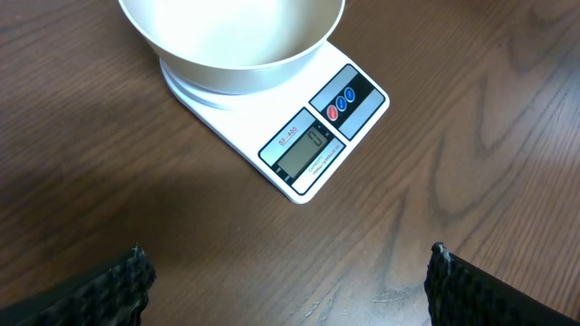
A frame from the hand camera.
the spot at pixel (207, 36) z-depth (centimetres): 26.9
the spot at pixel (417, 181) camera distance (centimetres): 29.4
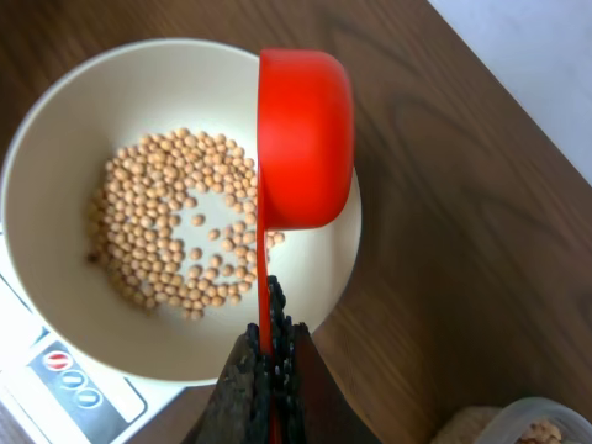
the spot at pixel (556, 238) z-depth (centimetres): 37.6
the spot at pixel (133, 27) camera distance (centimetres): 29.9
